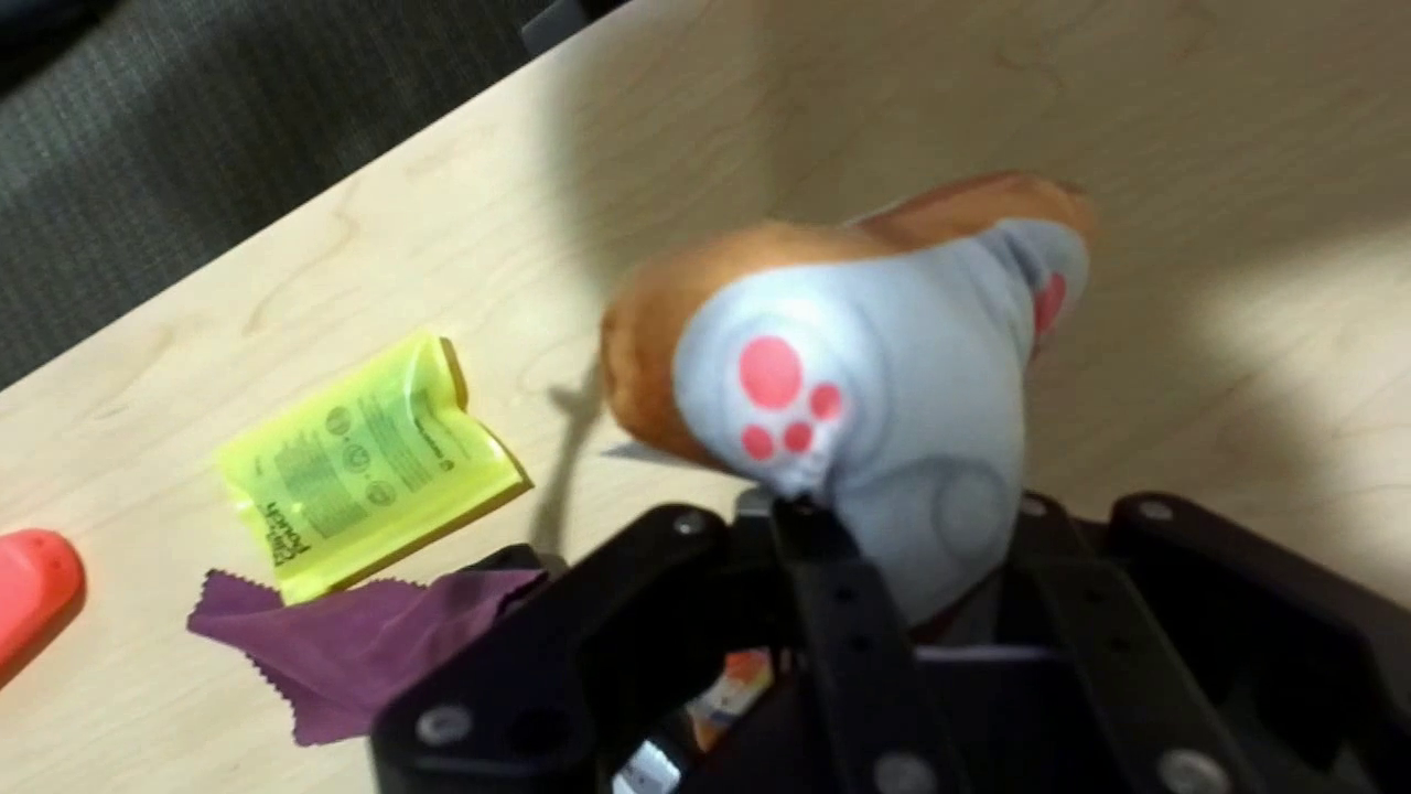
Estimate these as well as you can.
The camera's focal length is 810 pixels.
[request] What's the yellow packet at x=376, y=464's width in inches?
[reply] 2.5
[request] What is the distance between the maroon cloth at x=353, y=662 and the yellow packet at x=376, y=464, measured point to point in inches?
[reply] 2.5
